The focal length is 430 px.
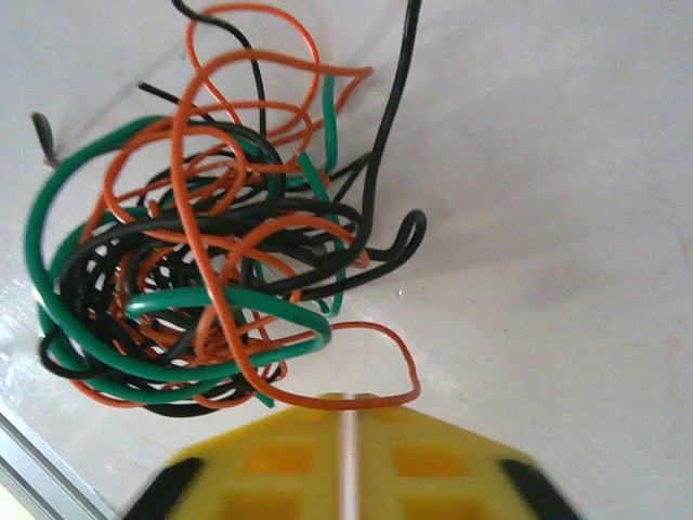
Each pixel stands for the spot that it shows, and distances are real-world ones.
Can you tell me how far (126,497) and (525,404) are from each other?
19.1 centimetres

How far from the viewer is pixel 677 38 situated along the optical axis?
0.094 metres

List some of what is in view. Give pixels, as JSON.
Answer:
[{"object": "cables", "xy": [184, 282]}]

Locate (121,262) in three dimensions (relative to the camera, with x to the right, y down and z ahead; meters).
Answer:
(-0.051, 0.001, 0.096)

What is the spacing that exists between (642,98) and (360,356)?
0.104 m

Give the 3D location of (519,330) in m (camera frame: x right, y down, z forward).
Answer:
(0.050, 0.020, 0.121)

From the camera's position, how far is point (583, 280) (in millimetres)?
113

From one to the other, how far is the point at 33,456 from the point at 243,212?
0.736 feet

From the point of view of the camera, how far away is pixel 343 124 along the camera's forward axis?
0.122 metres

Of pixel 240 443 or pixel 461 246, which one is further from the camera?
pixel 461 246

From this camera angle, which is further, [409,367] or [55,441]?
[55,441]

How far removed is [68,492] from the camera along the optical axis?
0.714 feet

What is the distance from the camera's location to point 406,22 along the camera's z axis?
10.7cm

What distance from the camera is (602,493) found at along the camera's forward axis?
125 mm

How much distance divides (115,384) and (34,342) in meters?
0.140

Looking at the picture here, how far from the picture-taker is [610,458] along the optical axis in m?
0.122

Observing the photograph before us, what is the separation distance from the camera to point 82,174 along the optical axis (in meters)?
0.160

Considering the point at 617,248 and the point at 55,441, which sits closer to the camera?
the point at 617,248
